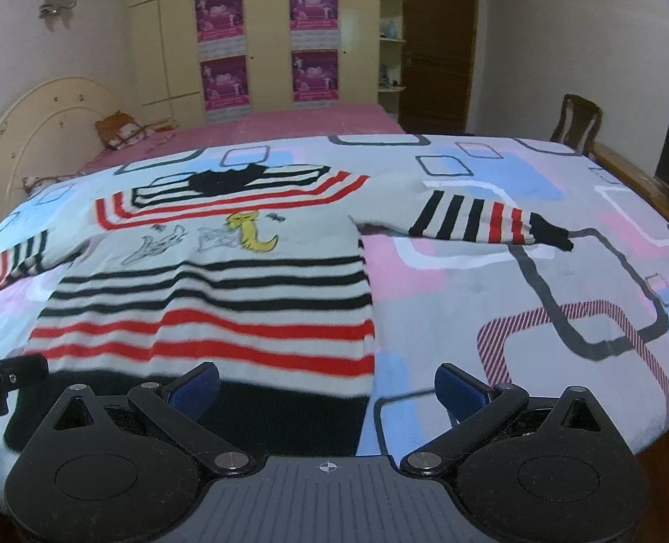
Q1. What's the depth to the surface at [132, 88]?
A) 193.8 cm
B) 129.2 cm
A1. A)

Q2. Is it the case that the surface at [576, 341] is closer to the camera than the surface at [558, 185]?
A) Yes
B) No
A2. A)

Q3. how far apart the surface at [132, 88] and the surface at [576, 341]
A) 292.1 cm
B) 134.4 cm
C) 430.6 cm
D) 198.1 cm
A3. A)

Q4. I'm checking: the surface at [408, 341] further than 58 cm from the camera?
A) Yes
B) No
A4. B)

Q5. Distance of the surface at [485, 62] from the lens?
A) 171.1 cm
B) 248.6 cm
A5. B)

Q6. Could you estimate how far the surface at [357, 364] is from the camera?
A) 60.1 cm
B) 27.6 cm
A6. B)

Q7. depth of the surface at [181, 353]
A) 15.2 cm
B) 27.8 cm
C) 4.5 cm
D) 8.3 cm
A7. B)

